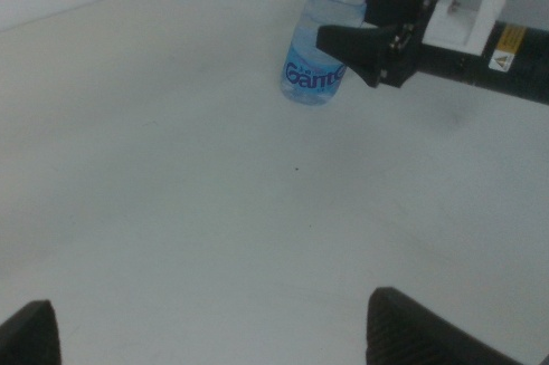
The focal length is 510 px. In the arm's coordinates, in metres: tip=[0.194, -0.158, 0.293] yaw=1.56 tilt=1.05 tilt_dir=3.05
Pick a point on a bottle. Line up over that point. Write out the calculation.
Bottle: at (311, 76)
Going straight down, the gripper lands: below the image
Offset right in the image ~ 0.138 m
Offset up in the image ~ 0.372 m
Image right, in the arm's axes = (cos(yaw), sin(yaw)) = (cos(1.56), sin(1.56)) = (0.011, 1.000)
Image up, in the arm's axes = (-sin(yaw), cos(yaw)) = (-1.000, 0.011)
Move = offset right * image right + offset up * image up = 0.138 * (0.011, 1.000) + 0.372 * (-1.000, 0.011) = (-0.370, 0.142) m
Target = tip + move = (0.194, -0.158) + (-0.370, 0.142) = (-0.176, -0.016) m
Length of the move = sqrt((-0.370)**2 + 0.142**2) = 0.396 m
Already lined up (within 0.02 m)? 0.396 >= 0.02, so no
